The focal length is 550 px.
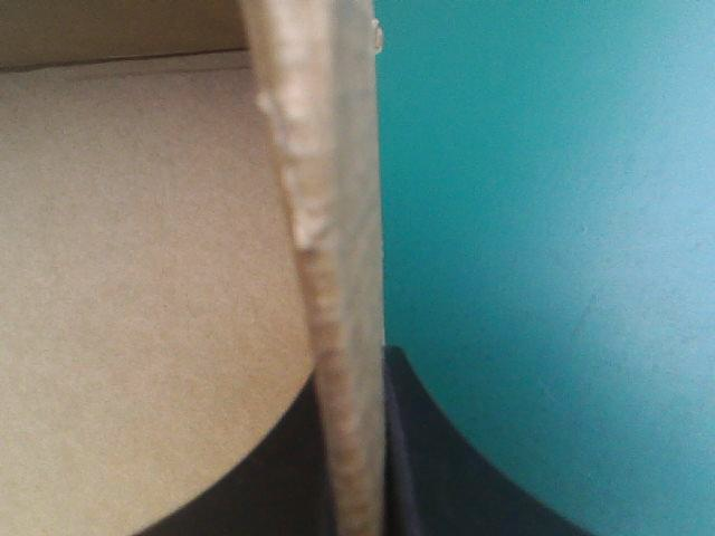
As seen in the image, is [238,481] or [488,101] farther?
[488,101]

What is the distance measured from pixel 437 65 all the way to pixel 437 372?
20.0 centimetres

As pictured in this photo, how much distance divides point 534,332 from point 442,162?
0.119 m

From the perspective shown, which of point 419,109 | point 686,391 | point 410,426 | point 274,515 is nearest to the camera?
point 274,515

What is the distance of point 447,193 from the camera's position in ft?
1.131

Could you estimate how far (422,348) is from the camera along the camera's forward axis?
0.328 m

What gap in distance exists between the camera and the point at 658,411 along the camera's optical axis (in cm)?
26.5

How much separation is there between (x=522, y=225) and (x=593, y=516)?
15.1cm

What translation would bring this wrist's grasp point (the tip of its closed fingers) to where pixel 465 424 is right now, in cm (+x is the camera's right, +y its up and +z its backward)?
(5.9, -6.9, -18.4)

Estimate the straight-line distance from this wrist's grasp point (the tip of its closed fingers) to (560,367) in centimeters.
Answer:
20.1

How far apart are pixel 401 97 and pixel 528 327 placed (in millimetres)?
176

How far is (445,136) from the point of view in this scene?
35.4 cm

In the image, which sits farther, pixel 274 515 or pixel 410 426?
pixel 410 426

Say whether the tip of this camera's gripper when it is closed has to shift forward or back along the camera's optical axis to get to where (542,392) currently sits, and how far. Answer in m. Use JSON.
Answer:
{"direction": "forward", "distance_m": 0.169}

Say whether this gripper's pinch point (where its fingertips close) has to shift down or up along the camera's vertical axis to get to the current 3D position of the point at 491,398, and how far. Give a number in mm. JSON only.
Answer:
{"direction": "down", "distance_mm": 53}

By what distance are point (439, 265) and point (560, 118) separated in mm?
110

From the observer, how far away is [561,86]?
32.6 cm

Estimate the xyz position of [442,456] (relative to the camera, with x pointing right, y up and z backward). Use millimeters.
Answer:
(12, -30, -78)

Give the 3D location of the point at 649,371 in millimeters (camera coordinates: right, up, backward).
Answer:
(142, -63, -270)

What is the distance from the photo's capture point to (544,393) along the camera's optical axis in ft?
0.954

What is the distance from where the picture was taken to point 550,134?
32.2 cm

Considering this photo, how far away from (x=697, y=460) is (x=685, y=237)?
0.345ft

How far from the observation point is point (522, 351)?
30.1 cm

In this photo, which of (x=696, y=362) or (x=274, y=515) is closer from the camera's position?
(x=274, y=515)

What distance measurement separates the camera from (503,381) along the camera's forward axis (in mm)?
302

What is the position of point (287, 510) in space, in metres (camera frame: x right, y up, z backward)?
(-0.008, -0.031, -0.063)

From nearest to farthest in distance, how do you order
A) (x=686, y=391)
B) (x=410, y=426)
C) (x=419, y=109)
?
(x=410, y=426), (x=686, y=391), (x=419, y=109)
